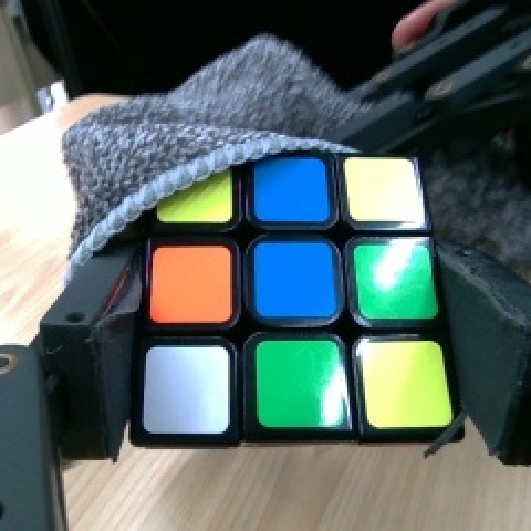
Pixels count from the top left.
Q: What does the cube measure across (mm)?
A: 56
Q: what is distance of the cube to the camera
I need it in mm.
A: 90
